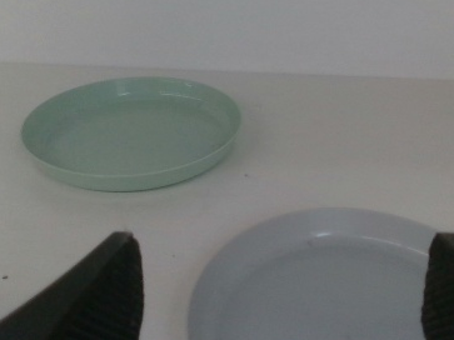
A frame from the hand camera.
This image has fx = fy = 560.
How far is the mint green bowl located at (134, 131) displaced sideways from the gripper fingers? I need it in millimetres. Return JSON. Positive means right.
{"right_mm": -121}
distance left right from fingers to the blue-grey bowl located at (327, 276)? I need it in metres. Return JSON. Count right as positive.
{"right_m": 0.035}
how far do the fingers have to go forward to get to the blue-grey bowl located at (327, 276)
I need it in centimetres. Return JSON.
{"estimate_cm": 19.5}
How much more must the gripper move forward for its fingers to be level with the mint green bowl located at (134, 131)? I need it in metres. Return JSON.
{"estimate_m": 0.377}
